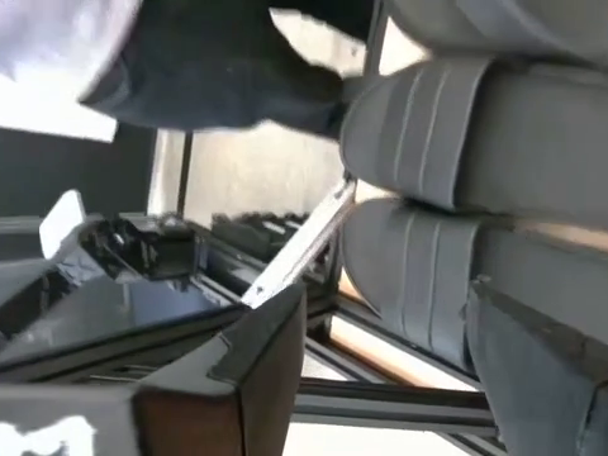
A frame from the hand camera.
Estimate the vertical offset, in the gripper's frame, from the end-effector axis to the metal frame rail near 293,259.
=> 9 cm down.
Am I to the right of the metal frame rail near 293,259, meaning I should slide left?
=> Yes.
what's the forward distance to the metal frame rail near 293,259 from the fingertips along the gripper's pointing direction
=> 23 cm.
